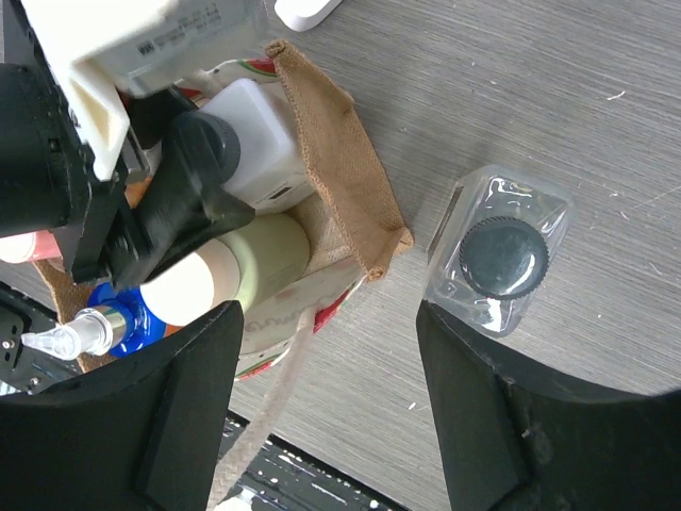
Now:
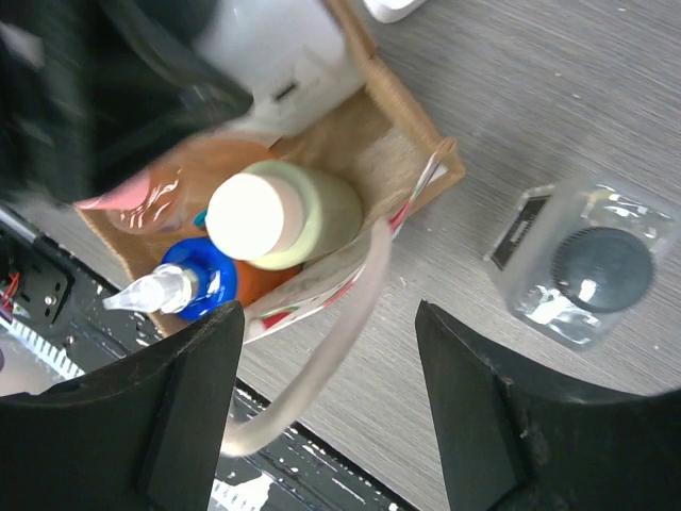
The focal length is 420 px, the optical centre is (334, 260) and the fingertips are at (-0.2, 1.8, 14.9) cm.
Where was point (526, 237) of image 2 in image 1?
[444, 231]
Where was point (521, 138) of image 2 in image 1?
[447, 129]
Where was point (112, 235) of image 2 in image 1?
[54, 278]
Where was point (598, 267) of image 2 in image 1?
[496, 257]
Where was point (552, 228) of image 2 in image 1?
[460, 221]
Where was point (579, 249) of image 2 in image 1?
[477, 242]
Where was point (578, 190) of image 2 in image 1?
[479, 181]
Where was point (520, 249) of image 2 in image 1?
[439, 243]
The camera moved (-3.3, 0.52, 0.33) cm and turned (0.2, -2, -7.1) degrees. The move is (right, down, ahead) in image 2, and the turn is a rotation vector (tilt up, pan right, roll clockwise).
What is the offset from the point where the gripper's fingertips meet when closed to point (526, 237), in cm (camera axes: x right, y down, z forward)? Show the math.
Match in image 1: (444, 231)
Lens distortion: small
Corrected for the turn = (444, 231) rotated by (-0.2, 2, 7.1) degrees = (462, 247)
Disparity in x = 462 - 526 = -64 px
Pixels from centre = 462 - 334 = 128 px
Depth = (focal length · move right - pixels from centre · move ahead) / disparity = (420 · (-3.3) - 128 · 0.33) / (-64) = (-1386 - 42.24) / (-64) = -1428.24 / (-64) = 22.3 cm
Right of the camera = (x - centre x) · depth / focal length = (526 - 334) · 22.3 / 420 = 10.2 cm
Down from the camera = (y - centre y) · depth / focal length = (237 - 260) · 22.3 / 420 = -1.2 cm
From the fingertips = (right, down, depth) - fingertips = (10.2, -1.2, 22.3) - (-0.2, 1.8, 14.9) = (10.4, -3.0, 7.4) cm
If I closed now, would that point be between the fingertips? no
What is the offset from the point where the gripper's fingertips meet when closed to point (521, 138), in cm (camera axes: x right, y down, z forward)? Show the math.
Match in image 1: (447, 129)
Lens distortion: small
Corrected for the turn = (447, 129) rotated by (-0.2, 2, 7.1) degrees = (478, 145)
Disparity in x = 478 - 521 = -43 px
Pixels from centre = 478 - 334 = 144 px
Depth = (focal length · move right - pixels from centre · move ahead) / disparity = (420 · (-3.3) - 144 · 0.33) / (-43) = (-1386 - 47.52) / (-43) = -1433.52 / (-43) = 33.3 cm
Right of the camera ≈ 15.0 cm
Down from the camera ≈ -9.7 cm
From the fingertips = (right, down, depth) - fingertips = (15.0, -9.7, 33.3) - (-0.2, 1.8, 14.9) = (15.2, -11.5, 18.4) cm
If I closed now, would that point be between the fingertips? no
